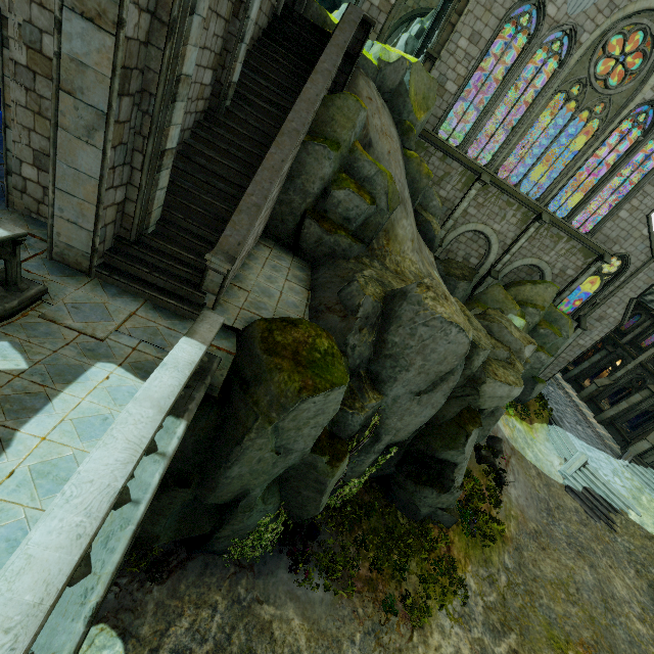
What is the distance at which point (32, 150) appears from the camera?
638cm

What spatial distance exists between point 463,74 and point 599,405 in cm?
2843

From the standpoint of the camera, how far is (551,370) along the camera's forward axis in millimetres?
28375

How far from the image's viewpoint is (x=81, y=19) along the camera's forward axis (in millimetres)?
4457

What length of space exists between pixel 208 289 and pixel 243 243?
1281mm

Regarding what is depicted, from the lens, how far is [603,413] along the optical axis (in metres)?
27.5

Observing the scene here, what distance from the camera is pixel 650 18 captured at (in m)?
16.1

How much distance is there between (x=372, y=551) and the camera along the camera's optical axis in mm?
11625

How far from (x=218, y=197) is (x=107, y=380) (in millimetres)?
5073

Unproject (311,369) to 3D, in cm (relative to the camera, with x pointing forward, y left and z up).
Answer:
(670, 32, -87)

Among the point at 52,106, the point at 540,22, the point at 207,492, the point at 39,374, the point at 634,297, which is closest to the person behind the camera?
the point at 39,374

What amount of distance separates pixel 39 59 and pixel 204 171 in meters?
3.21

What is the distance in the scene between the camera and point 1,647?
177 centimetres

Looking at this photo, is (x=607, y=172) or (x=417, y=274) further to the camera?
(x=607, y=172)

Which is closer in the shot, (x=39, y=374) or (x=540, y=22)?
(x=39, y=374)

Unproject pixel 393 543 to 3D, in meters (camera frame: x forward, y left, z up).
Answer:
(11.91, -2.44, -7.87)

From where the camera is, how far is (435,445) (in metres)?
11.6

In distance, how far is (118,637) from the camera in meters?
7.36

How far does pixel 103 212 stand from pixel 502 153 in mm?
21314

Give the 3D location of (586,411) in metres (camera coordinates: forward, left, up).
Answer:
(28.33, -22.44, -7.30)

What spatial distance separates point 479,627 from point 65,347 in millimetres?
15399

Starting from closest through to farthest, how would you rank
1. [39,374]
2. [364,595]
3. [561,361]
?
[39,374] < [364,595] < [561,361]

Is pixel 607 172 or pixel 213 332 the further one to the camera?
pixel 607 172
